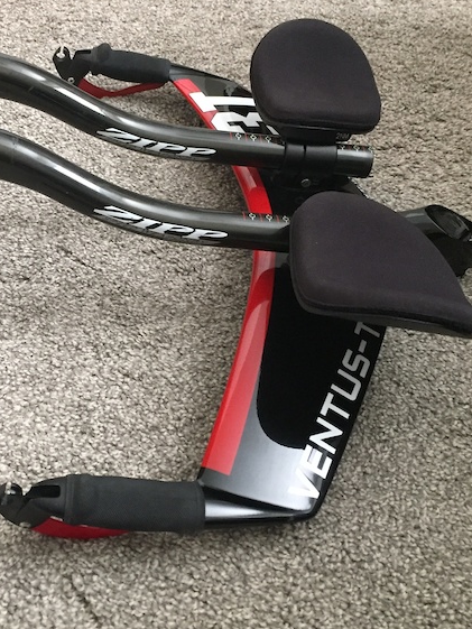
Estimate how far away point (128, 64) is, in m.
0.640
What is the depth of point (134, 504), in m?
0.363
